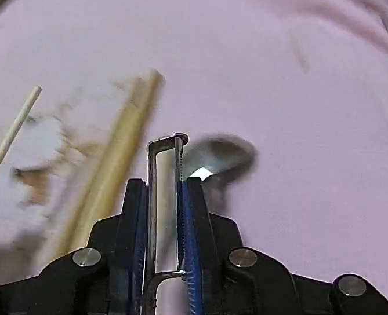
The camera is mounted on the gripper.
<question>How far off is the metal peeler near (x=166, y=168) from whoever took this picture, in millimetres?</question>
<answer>It's 153 mm away.</answer>
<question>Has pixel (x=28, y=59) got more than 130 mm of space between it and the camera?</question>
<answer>Yes</answer>
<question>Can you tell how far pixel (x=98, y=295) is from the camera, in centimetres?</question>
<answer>Close to 7.5 cm.</answer>
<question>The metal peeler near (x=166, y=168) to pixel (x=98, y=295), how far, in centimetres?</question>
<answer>Just about 8.3 cm.</answer>
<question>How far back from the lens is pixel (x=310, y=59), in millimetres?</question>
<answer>Roughly 225 mm.</answer>
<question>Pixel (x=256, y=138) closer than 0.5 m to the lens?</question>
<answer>Yes</answer>
